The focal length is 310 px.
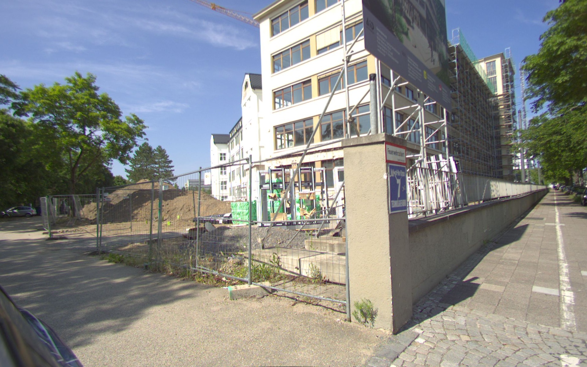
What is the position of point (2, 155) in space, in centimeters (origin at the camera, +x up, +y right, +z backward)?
(285, -3159, -3366)

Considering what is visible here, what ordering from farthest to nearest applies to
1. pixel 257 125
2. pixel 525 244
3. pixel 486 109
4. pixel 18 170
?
pixel 486 109
pixel 257 125
pixel 18 170
pixel 525 244

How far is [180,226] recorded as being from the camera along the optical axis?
61.9 feet

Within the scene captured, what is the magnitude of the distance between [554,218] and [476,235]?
35.3 feet

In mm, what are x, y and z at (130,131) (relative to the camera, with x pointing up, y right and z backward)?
(4200, -13340, -25614)

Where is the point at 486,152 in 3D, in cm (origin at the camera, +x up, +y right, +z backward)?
(526, 3579, -5518)

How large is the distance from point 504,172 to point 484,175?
66338 mm

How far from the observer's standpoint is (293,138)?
36.7 meters

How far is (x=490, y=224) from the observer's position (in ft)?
25.9

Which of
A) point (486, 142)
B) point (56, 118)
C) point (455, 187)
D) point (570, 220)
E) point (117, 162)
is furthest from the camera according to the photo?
point (486, 142)

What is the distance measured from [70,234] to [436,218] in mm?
18826

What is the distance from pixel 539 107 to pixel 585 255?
2113cm

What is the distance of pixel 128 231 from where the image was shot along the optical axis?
55.4ft

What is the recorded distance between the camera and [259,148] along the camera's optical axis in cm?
4473

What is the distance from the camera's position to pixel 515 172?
61.3m

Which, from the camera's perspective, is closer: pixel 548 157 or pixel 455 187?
pixel 455 187

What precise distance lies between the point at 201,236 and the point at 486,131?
205ft

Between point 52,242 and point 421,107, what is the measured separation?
15.6 m

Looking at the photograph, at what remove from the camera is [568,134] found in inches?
746

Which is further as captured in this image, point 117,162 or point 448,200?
point 117,162

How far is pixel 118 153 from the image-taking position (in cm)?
2571

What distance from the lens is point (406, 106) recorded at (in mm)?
6364

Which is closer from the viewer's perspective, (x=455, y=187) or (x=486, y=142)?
(x=455, y=187)
